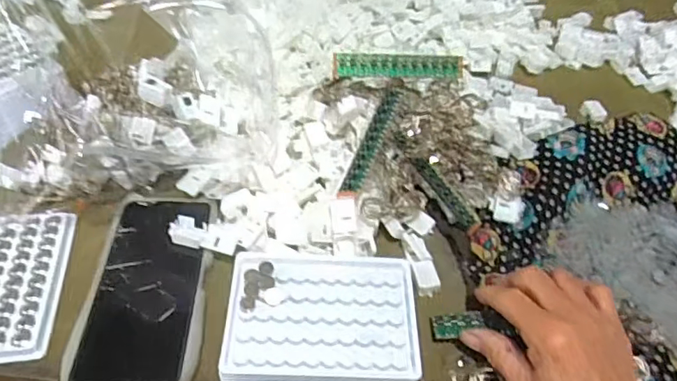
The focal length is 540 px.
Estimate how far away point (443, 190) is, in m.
0.45
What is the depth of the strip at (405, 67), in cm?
51.3
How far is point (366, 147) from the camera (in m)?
0.45
